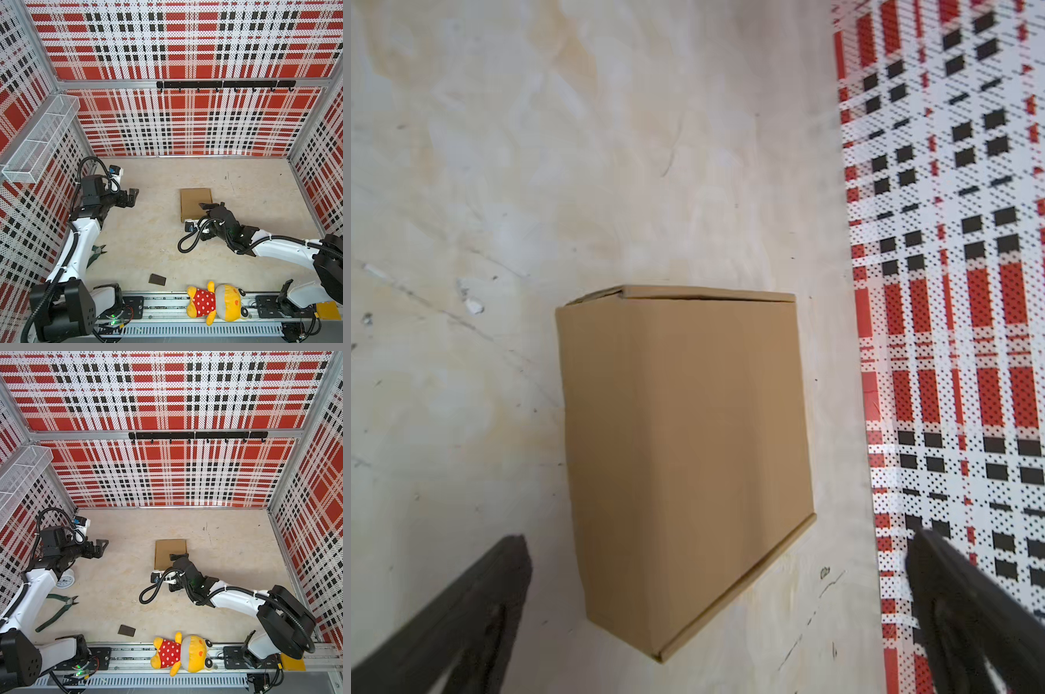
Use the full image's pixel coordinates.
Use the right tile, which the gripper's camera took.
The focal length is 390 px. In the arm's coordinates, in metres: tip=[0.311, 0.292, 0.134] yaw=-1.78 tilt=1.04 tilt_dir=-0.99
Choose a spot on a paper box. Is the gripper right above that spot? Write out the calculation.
Paper box: pixel (686, 457)
Going straight down, the gripper lands at: (498, 500)
Gap right in the image ≈ 0.062 m
Gap up in the image ≈ 0.015 m
Image right, in the arm's axes = (cos(yaw), sin(yaw)) = (cos(-1.78), sin(-1.78)) = (-0.208, -0.978)
Image up, in the arm's axes = (-sin(yaw), cos(yaw)) = (0.978, -0.208)
Move = gap right × image right + gap up × image up = 0.062 × (-0.208, -0.978) + 0.015 × (0.978, -0.208) = (0.002, -0.064) m
New position = tip + move = (0.311, 0.292) + (0.002, -0.064) = (0.313, 0.228) m
Distance to move = √(0.002² + (-0.064)²) = 0.064 m
Lined up (within 0.02 m)? 0.064 ≥ 0.02, so no
